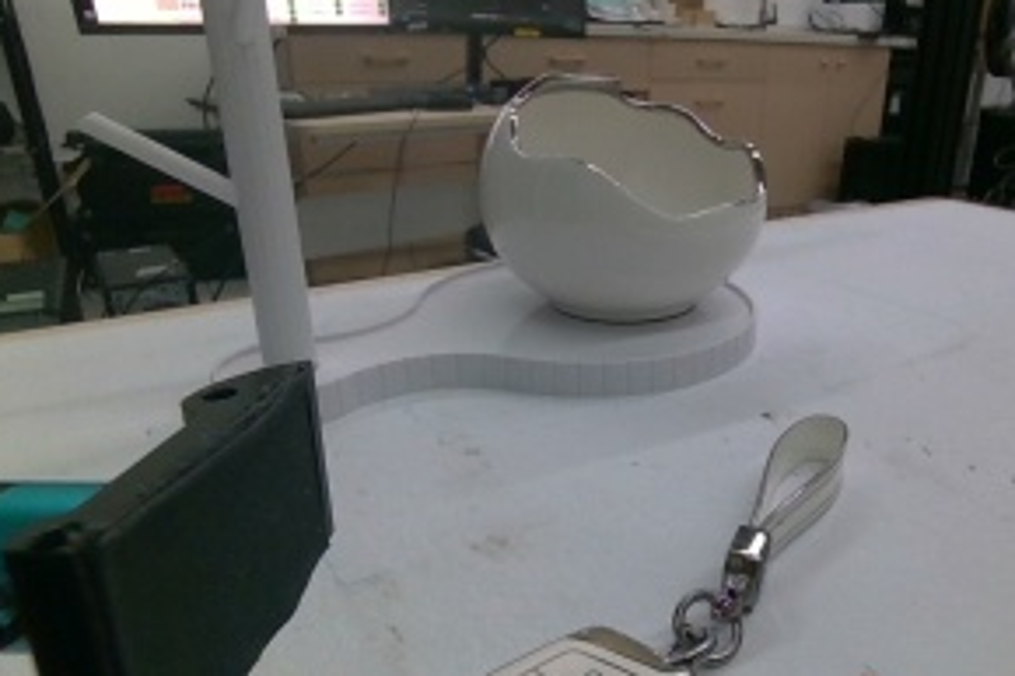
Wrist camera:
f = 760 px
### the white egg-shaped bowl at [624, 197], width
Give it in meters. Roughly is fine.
0.13 m

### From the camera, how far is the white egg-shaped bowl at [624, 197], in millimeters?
307 mm

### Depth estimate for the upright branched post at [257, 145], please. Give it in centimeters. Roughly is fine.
26 cm

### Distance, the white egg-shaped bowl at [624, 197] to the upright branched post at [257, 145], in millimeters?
136 mm

